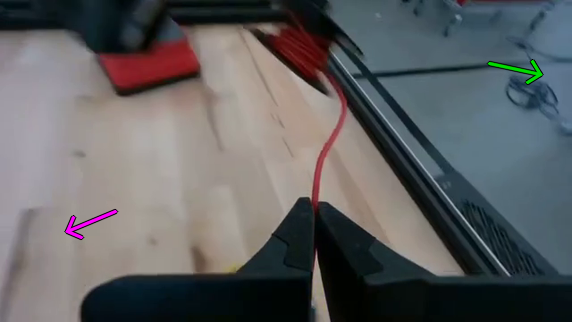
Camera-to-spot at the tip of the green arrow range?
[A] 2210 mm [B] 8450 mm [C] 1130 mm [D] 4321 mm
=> A
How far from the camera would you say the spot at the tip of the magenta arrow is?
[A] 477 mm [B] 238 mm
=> B
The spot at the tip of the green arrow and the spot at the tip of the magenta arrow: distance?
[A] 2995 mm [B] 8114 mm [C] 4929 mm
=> A
